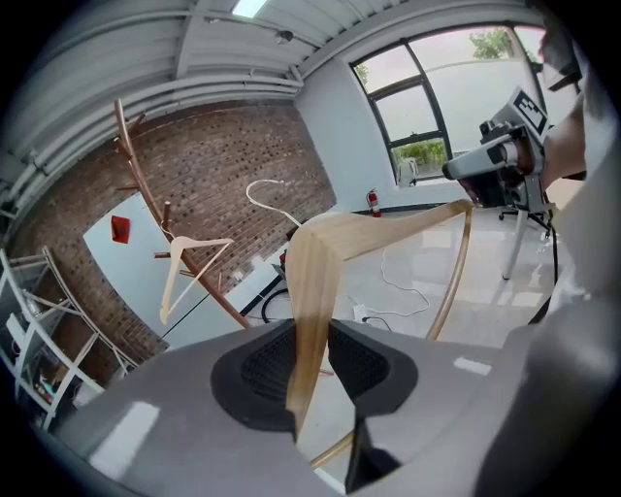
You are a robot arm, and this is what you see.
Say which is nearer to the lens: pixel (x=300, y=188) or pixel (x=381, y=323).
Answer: pixel (x=381, y=323)
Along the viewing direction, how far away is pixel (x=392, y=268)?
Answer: 1.30 m
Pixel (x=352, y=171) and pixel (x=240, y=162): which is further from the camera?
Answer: pixel (x=352, y=171)
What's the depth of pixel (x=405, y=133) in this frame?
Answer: 1.68 m
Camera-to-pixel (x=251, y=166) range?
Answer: 1.68 m
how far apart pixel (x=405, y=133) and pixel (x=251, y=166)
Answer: 2.31 m
